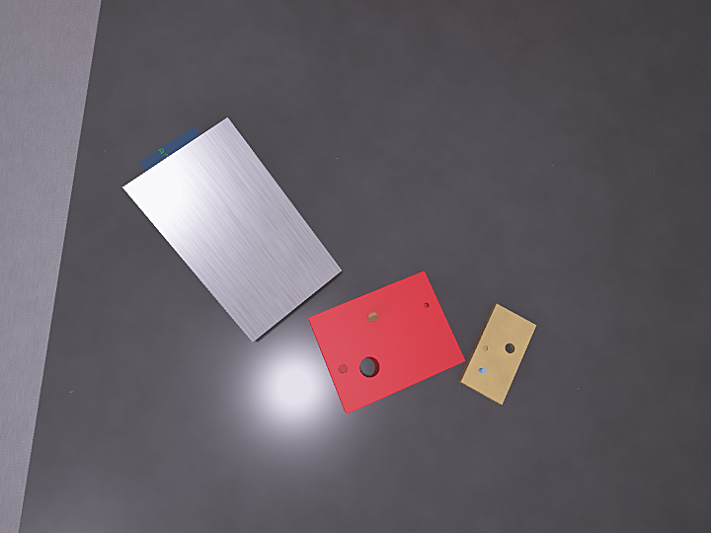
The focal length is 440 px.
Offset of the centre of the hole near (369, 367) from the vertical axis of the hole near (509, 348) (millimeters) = 179
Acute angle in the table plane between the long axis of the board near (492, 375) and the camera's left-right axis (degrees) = 61
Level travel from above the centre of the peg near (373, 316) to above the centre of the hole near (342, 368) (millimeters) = 66
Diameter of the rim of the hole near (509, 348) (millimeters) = 12
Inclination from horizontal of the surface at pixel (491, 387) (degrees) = 0
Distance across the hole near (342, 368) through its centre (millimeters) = 10
